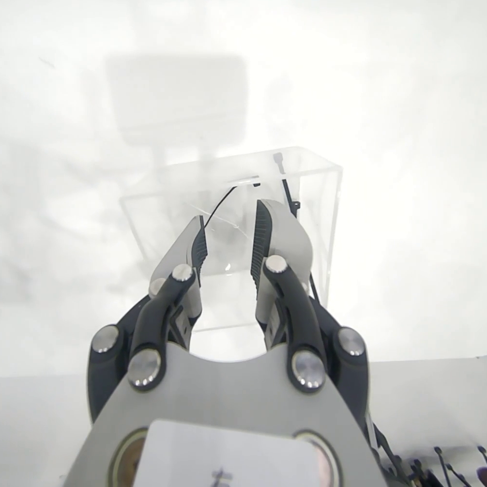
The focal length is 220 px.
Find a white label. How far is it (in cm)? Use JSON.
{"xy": [179, 454], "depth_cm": 4.5}
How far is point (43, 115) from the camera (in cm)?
11.4
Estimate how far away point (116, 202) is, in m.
0.140
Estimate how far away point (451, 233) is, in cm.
15.7
